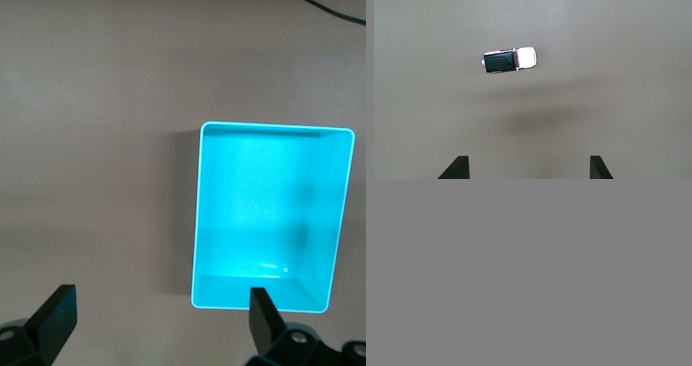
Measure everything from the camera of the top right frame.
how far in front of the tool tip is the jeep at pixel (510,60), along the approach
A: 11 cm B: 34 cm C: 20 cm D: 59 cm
B
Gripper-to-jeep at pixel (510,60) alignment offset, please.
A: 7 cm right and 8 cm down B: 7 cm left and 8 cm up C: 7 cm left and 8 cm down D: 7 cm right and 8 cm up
B
